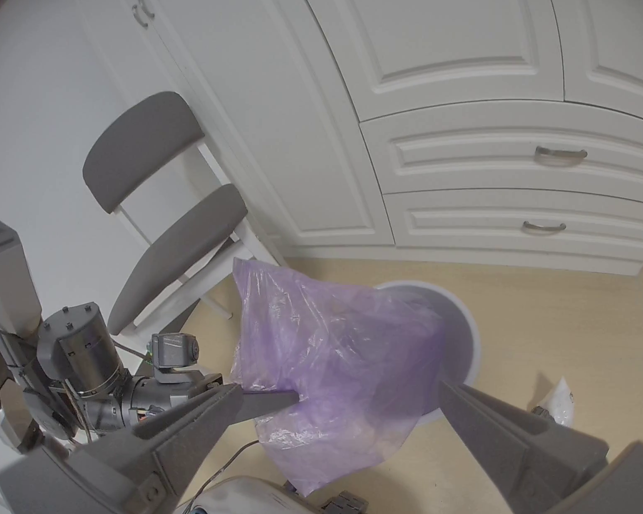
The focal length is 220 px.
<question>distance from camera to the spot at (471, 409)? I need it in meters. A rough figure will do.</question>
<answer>0.05 meters</answer>
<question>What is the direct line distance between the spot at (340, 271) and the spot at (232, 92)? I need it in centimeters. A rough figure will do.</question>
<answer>65 centimeters</answer>
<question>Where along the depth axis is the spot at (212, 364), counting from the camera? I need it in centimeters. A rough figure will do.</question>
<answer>73 centimeters</answer>
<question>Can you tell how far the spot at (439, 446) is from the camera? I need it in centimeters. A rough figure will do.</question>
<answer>30 centimeters</answer>
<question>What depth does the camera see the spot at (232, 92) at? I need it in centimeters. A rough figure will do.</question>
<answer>46 centimeters</answer>
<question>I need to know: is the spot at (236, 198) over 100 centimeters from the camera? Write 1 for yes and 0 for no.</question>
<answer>0</answer>
